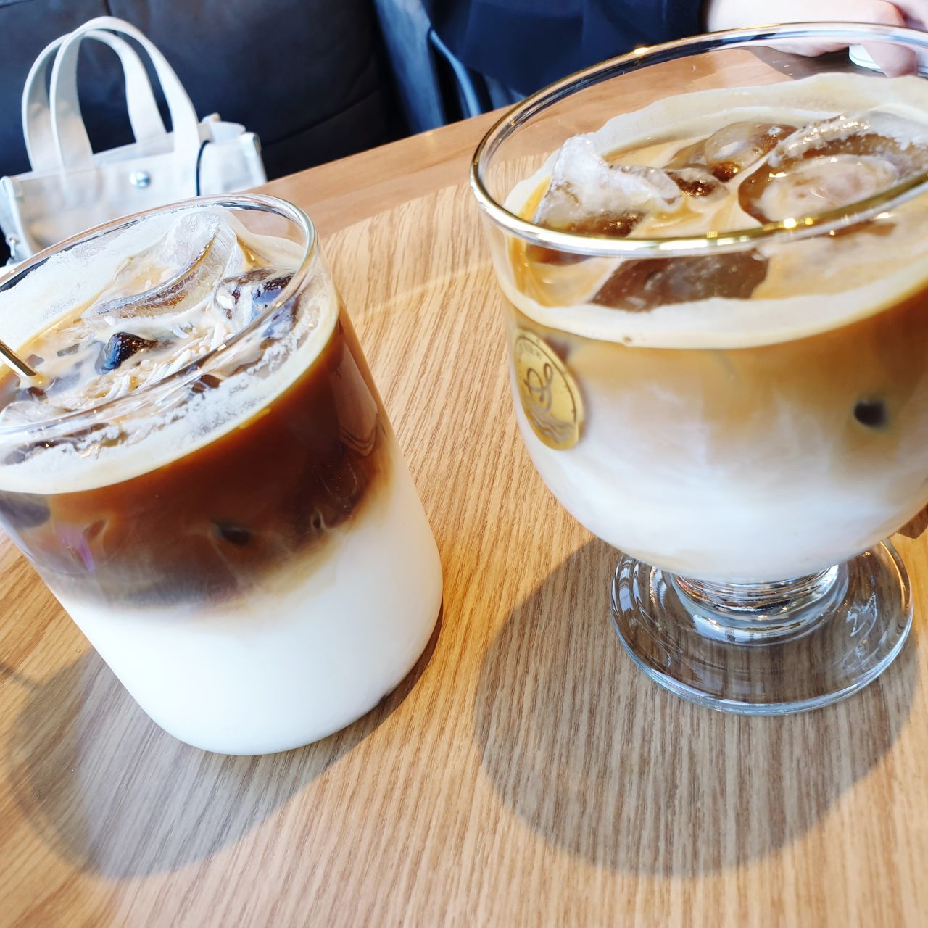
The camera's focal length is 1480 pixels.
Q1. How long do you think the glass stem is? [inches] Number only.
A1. 1.5

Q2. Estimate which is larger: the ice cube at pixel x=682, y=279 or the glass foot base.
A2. glass foot base

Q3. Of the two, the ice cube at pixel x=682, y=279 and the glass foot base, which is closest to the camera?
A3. ice cube

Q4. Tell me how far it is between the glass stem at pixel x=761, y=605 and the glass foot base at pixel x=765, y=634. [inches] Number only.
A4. 0.3

